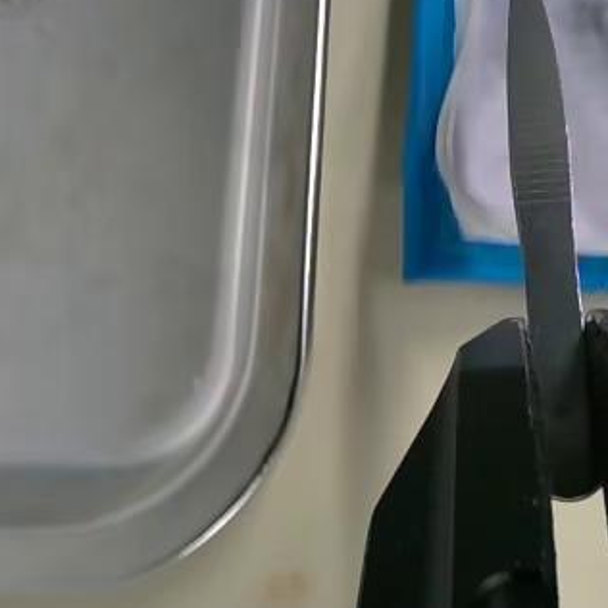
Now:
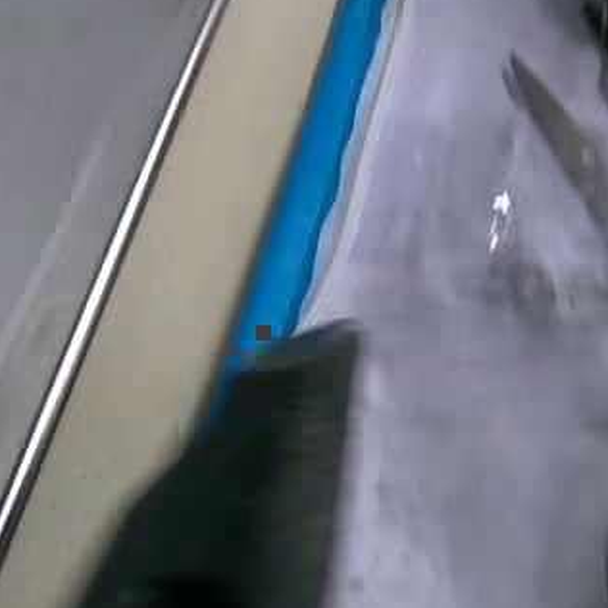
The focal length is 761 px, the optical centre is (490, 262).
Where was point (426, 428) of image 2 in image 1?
hidden
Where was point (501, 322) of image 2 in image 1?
[588, 43]
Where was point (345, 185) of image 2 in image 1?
out of view
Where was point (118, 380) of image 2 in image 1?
[326, 105]
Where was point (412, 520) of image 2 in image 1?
hidden
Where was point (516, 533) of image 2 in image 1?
out of view
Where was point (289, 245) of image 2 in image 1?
out of view
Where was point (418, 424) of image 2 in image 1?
hidden
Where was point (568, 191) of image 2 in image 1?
out of view
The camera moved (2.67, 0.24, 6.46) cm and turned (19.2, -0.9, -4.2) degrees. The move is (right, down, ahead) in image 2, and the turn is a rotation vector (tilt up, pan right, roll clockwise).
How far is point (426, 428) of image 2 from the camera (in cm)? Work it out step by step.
Match in image 1: hidden, so can't triangulate
Estimated depth: about 11.8 cm
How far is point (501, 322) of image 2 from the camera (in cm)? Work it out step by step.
Match in image 1: (588, 43)
Lens distortion: small
Without the rotation = (588, 43) rotated by (-19.2, 0.9, 4.2) degrees = (603, 311)
Disparity in x = 603 - 501 = 102 px
Pixels from centre = 603 - 490 = 113 px
Depth = (focal length * move right - pixels from centre * move ahead) / disparity = (761 * 2.67 - 113 * 6.46) / 102 = (2031.87 - 729.98) / 102 = 1301.89 / 102 = 12.8 cm
